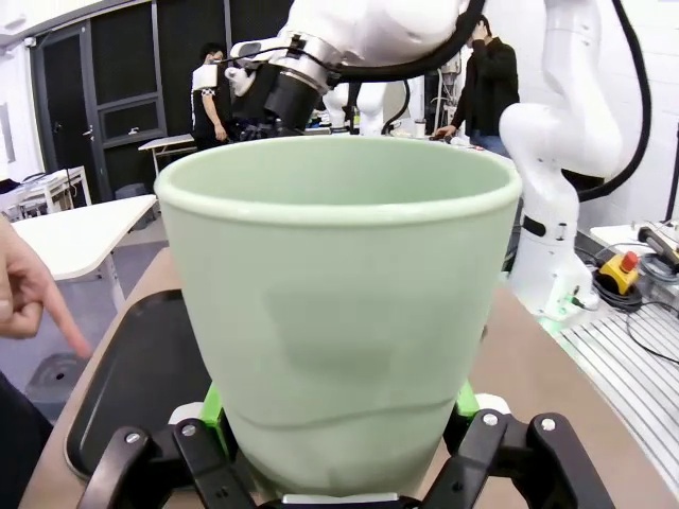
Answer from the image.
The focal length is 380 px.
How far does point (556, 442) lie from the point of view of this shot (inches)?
3.2 inches
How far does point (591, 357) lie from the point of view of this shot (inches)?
22.7 inches
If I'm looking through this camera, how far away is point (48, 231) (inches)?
37.9 inches
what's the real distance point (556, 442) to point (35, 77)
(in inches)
220.8 inches
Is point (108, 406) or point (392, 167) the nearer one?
point (392, 167)
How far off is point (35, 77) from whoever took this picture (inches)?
131.7 inches
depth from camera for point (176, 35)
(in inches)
144.3 inches
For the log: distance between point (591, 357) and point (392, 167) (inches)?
26.3 inches
